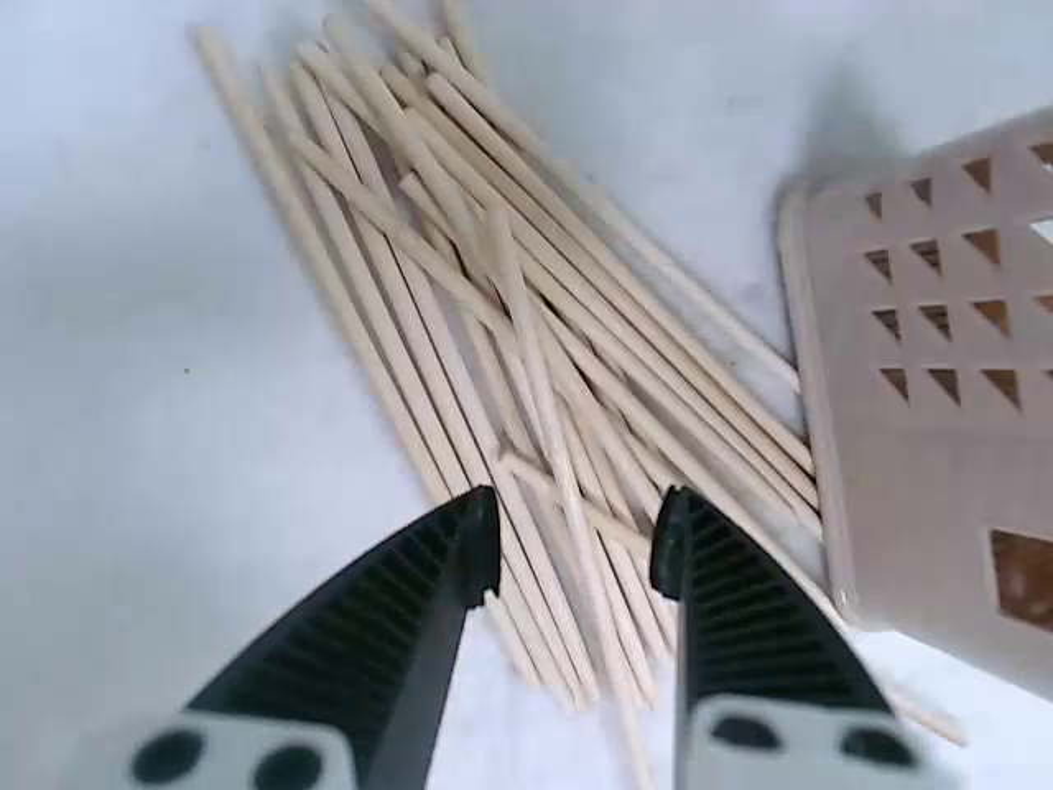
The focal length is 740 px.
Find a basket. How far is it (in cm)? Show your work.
Location: (930, 413)
Edges: (914, 158), (914, 639)
Span in pixels = 639 - 158 = 481 px
Actual span: about 13.0 cm
Distance = focal length * actual span / span in pixels = 740 * 13.0 / 481 = 20.0 cm
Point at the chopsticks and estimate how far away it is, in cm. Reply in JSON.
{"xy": [496, 329], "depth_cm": 21.1}
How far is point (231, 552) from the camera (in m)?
0.194
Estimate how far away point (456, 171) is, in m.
0.208
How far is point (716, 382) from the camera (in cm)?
22.8
